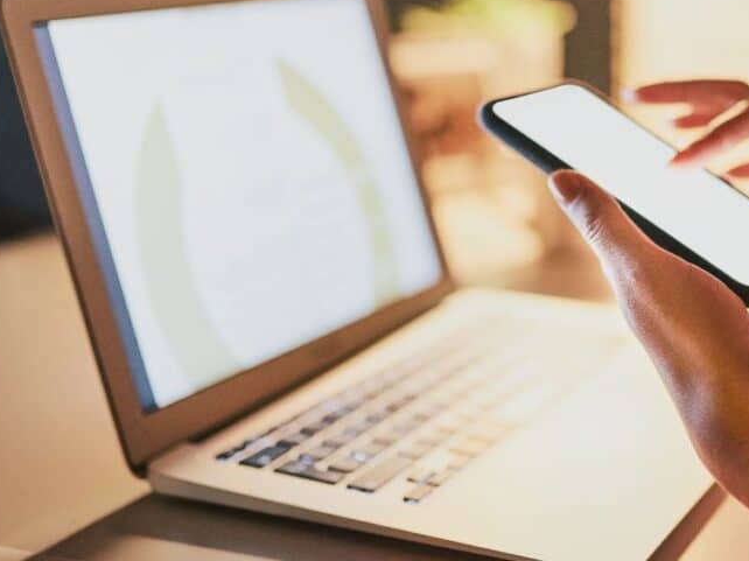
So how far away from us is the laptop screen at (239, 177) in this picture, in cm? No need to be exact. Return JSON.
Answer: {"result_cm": 77}
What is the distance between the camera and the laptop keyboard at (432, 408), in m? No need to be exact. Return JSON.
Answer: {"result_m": 0.74}
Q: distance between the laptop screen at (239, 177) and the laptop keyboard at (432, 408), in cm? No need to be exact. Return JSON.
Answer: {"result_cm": 13}
